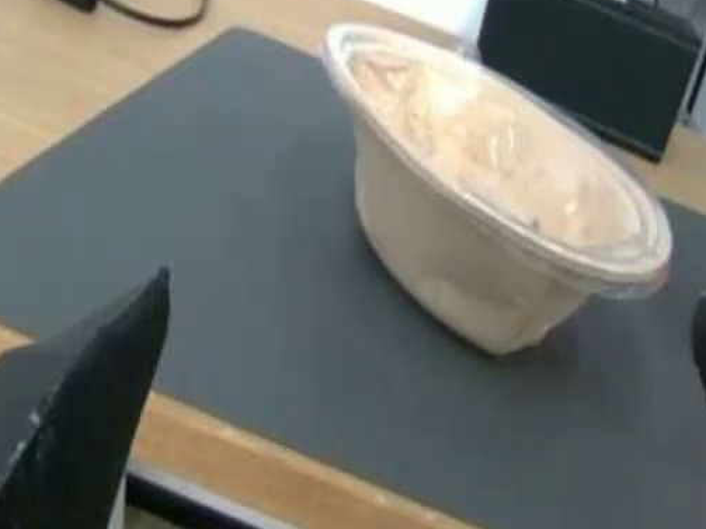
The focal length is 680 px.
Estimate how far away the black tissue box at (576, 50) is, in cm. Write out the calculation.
Real size ≈ 19.4 cm
Opposite edges: (485, 12), (683, 96)
Size in pixels = √((683 - 485)² + (96 - 12)²) = 215 px
Depth = focal length · real size / size in pixels = 680 · 19.4 / 215 = 61.4 cm
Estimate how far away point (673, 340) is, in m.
0.39
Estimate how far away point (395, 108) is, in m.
0.39
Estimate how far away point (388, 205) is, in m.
0.31
